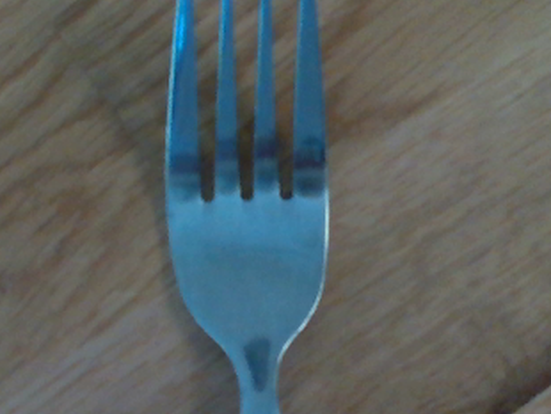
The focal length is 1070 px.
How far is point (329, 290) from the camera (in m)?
0.179
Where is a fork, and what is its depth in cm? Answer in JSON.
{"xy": [247, 253], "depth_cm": 17.7}
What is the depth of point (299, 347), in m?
0.177
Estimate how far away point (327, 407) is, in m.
0.176
